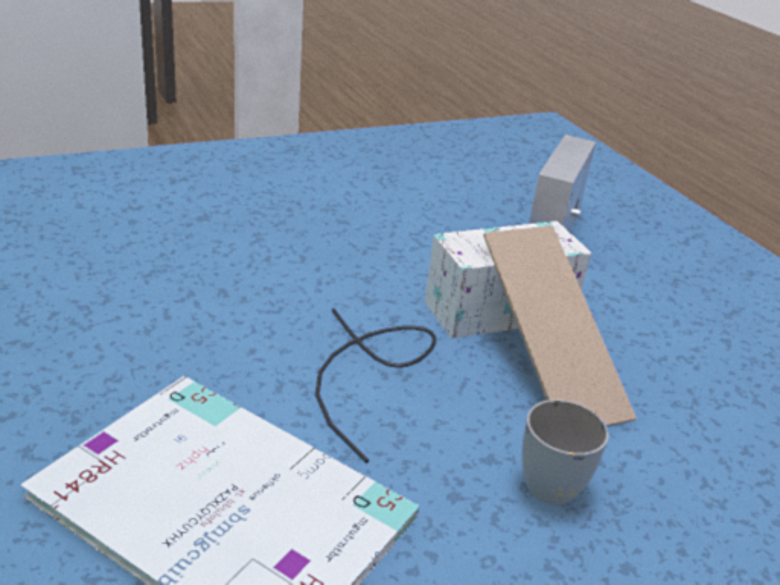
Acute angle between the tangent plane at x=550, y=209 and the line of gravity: 0°
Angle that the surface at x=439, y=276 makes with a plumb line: 0°
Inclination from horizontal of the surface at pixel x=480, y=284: 90°
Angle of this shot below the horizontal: 33°
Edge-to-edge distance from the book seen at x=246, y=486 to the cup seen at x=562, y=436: 7.2 cm
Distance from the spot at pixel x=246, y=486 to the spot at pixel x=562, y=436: 20.5 cm
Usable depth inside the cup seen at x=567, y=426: 4.5 cm
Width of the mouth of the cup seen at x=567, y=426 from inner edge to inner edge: 4.7 cm
